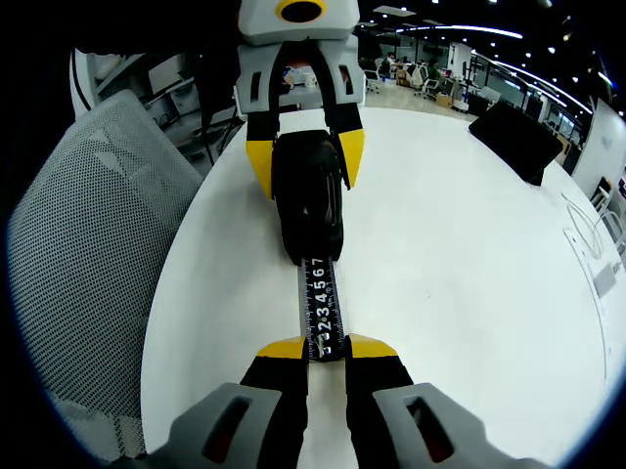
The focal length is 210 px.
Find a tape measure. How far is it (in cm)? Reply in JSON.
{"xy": [323, 313], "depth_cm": 12.9}
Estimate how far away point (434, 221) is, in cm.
18.7
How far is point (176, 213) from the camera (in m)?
0.222
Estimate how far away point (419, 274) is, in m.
0.152
